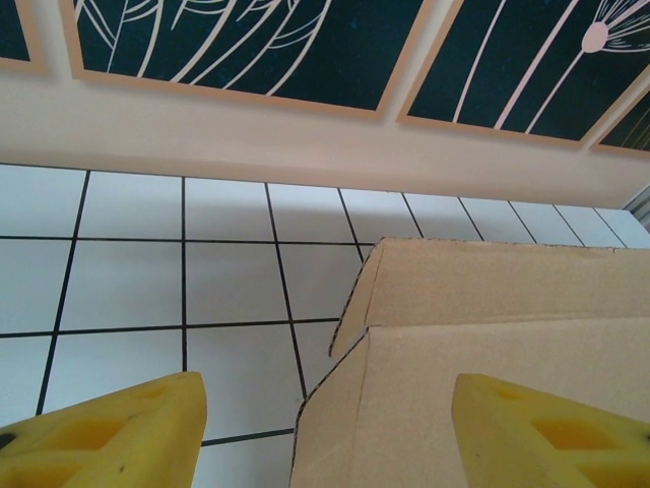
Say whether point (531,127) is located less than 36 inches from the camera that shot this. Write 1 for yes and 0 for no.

1

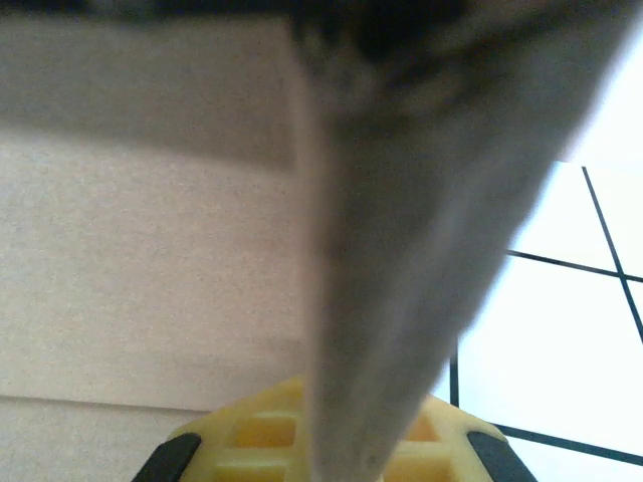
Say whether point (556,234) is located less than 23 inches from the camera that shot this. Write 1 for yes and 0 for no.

1

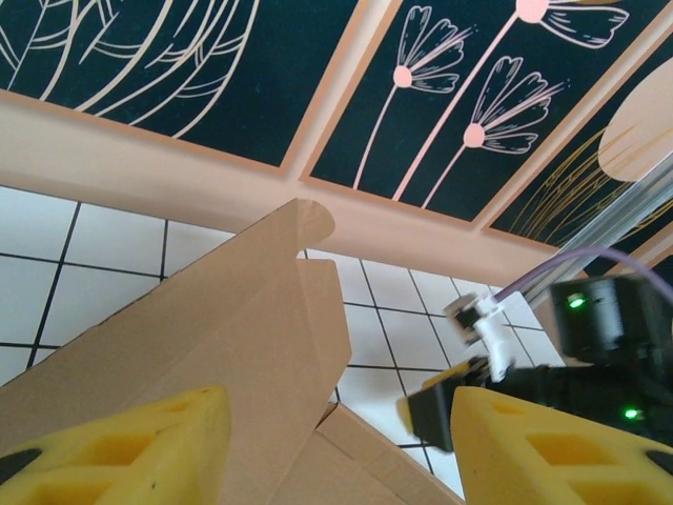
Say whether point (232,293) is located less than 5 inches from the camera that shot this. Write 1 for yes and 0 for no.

0

